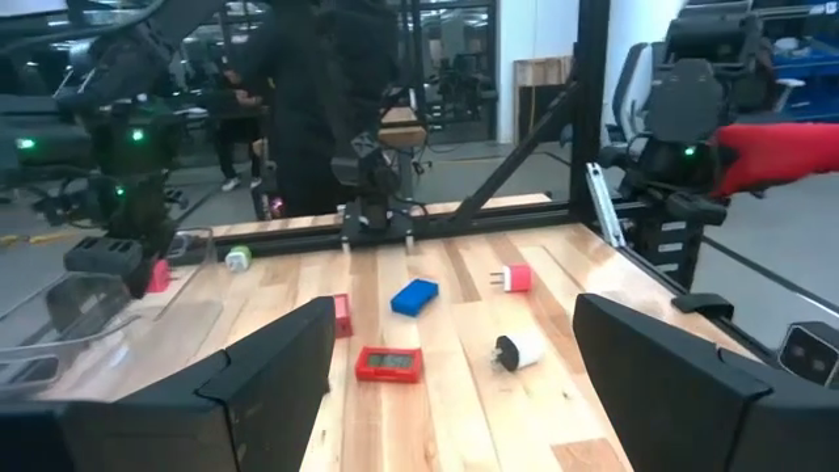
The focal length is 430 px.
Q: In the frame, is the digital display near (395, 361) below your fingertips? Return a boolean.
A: True
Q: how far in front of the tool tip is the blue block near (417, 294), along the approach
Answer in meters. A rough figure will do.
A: 0.39
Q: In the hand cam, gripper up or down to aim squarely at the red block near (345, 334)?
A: down
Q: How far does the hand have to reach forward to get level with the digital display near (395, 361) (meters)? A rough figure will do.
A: 0.26
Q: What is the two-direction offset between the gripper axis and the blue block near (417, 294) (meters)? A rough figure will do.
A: 0.02 left, then 0.20 down
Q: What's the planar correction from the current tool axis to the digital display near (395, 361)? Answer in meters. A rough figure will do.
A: 0.04 left, then 0.21 down
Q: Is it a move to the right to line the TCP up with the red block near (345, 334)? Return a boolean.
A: False
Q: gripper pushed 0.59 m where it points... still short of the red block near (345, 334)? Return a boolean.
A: False
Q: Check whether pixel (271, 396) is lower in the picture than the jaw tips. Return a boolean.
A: True
